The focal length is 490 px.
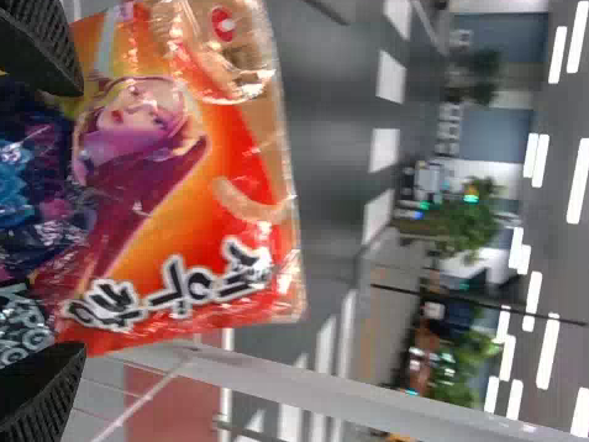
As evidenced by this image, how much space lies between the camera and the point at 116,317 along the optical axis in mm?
185

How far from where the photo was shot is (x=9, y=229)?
155mm

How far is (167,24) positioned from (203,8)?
0.070 ft

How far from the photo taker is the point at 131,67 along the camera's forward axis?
0.175 metres

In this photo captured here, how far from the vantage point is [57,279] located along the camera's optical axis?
16.6 cm

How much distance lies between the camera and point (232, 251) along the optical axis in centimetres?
19.9

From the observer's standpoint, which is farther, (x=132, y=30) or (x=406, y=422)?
(x=406, y=422)

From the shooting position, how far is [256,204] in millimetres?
205

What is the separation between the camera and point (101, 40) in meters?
0.173

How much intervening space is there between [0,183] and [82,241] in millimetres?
32

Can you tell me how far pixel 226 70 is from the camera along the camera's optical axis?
0.661 ft

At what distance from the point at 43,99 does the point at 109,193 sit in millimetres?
39

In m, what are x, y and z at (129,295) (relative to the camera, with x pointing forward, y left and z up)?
(0.182, 0.062, -0.028)

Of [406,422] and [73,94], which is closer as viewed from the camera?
[73,94]

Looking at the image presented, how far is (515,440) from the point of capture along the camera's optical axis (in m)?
0.221

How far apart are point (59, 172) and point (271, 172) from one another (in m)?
0.085

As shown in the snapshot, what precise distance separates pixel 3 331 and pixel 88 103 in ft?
0.280

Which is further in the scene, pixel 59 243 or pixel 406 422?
pixel 406 422

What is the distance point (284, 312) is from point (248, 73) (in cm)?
10.9

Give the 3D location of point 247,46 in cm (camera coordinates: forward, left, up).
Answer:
(21.2, 2.1, 7.7)

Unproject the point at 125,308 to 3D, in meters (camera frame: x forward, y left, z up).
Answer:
(0.184, 0.065, -0.033)
